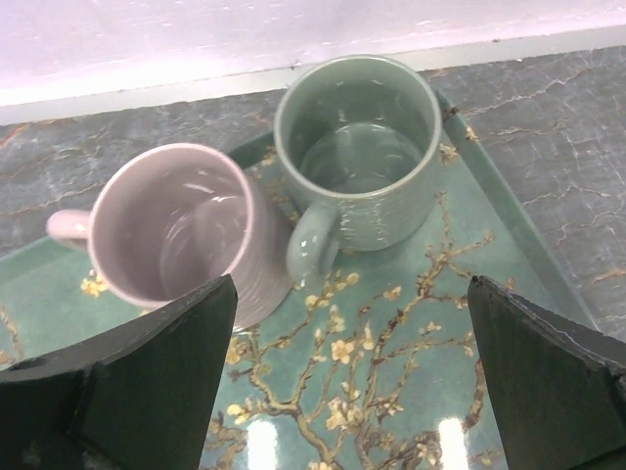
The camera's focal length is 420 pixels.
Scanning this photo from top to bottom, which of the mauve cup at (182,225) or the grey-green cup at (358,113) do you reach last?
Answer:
The mauve cup
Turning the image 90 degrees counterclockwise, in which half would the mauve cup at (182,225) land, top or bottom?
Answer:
Bottom
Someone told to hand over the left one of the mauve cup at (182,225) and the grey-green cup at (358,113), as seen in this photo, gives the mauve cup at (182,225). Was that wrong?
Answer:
No
